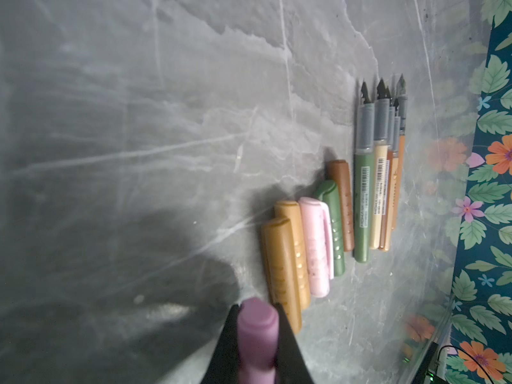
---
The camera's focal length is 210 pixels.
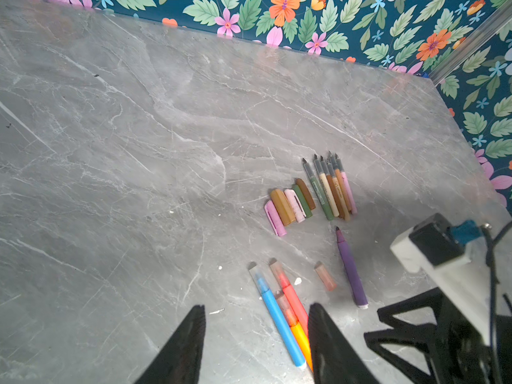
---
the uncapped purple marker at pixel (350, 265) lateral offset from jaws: 6.0 inches right
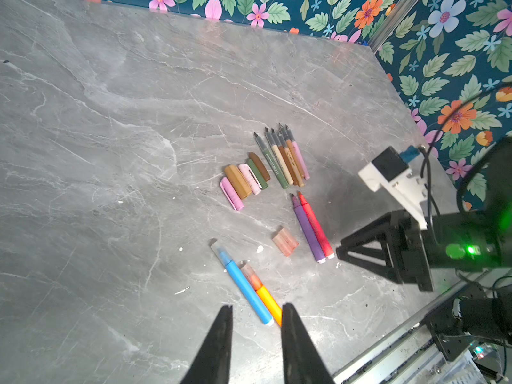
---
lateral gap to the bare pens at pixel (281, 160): 1.9 inches right
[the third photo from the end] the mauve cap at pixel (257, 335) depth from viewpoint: 2.7 inches
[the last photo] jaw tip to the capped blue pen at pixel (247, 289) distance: 8.8 inches
